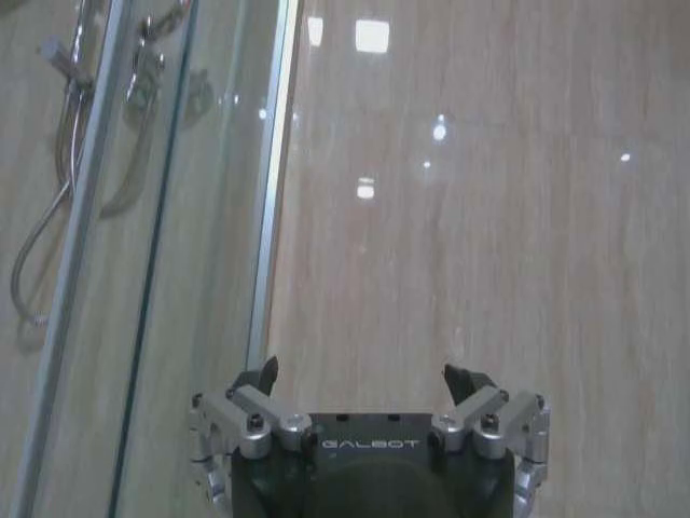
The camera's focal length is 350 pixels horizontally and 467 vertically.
<question>Relative to the camera, is point <581, 308> farther off than point <326, 98>?</question>
<answer>No.</answer>
<question>Please tell me the depth of point <675, 379> as seen from the camera. (Unit: centimeters)</question>
<answer>67.8 cm.</answer>
<question>what is distance of point <492, 179> to the camera
(Unit: centimeters)</question>
<answer>77.5 cm.</answer>
<question>What's the distance from my viewpoint to point <604, 57> in centimeters?</question>
<answer>81.1 cm.</answer>
